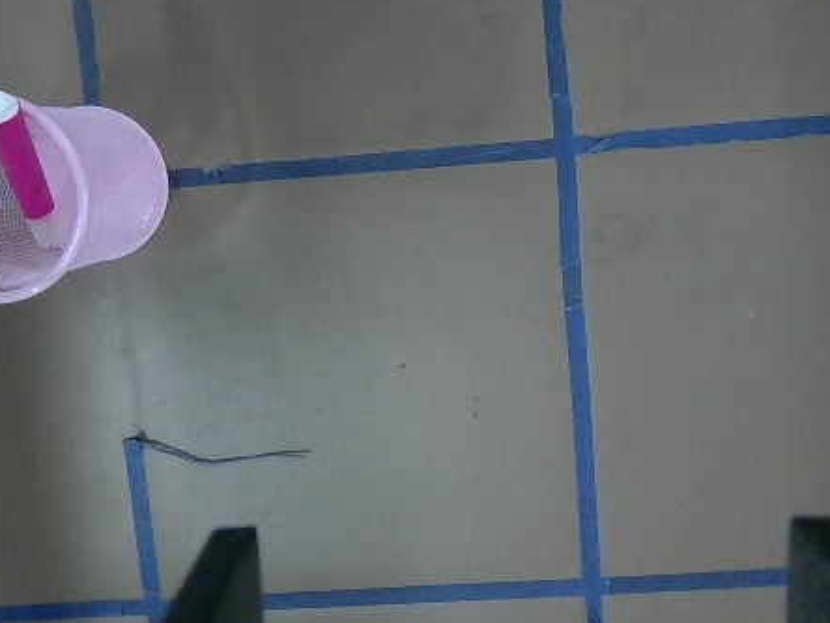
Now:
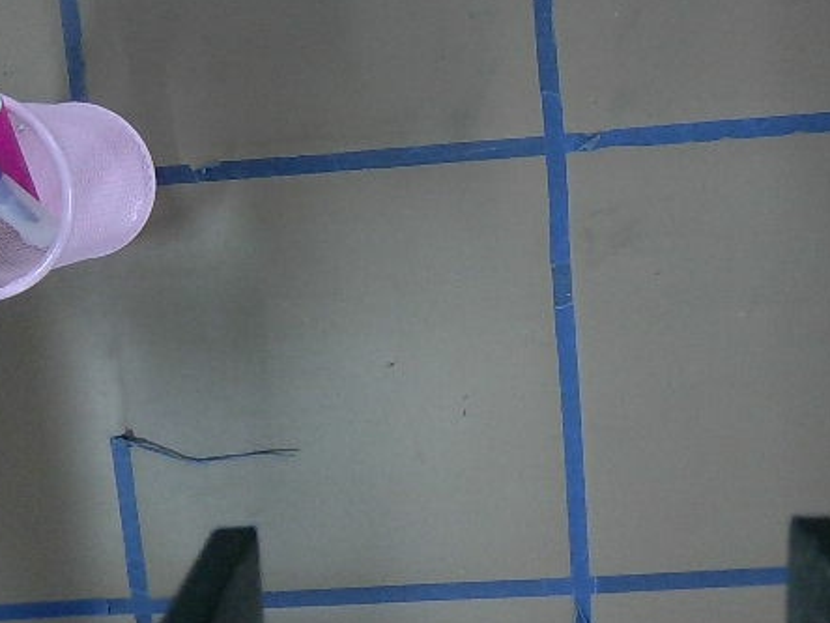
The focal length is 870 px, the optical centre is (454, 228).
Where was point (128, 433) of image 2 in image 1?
[140, 434]
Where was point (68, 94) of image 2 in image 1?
[82, 98]
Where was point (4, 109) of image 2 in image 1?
[21, 112]
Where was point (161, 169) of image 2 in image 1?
[174, 171]
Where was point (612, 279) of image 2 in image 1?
[622, 281]
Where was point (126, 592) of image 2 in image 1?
[139, 593]
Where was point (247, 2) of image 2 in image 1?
[259, 6]
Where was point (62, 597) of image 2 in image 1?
[74, 599]
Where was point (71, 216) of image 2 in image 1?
[86, 218]
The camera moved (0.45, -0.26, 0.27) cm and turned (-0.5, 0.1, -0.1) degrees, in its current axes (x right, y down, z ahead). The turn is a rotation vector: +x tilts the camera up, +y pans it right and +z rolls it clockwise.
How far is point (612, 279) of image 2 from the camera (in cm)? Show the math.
Match in image 1: (622, 281)
Lens distortion: small
Without the rotation = (622, 281) rotated by (0.5, -0.1, 0.1) degrees = (620, 274)
Shift in x = 620 - 612 = 8 px, too small to triangulate
Depth by eye ≈ 45.3 cm
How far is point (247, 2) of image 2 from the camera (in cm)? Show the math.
Match in image 1: (259, 6)
Lens distortion: small
Without the rotation = (259, 6) rotated by (0.5, -0.1, 0.1) degrees = (257, -3)
Shift in x = 257 - 247 = 10 px
Pixels from centre = 257 - 454 = -197 px
Depth = (focal length * move right - pixels from centre * move ahead) / shift = (870 * 0.45 - (-197) * 0.27) / 10 = (391.5 - (-53.19)) / 10 = 444.69 / 10 = 44.5 cm
